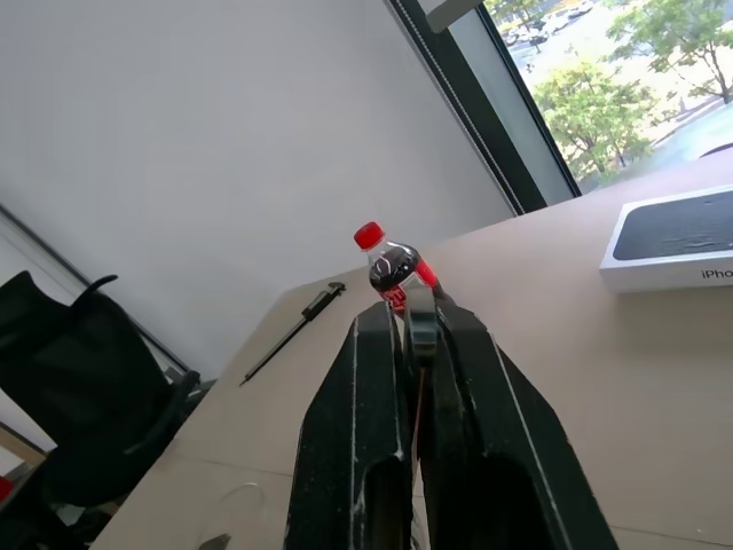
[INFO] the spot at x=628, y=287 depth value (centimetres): 38
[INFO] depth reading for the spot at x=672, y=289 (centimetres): 36
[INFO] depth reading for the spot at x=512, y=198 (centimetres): 82
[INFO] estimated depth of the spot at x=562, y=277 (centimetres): 45
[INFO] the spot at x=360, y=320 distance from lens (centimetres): 9
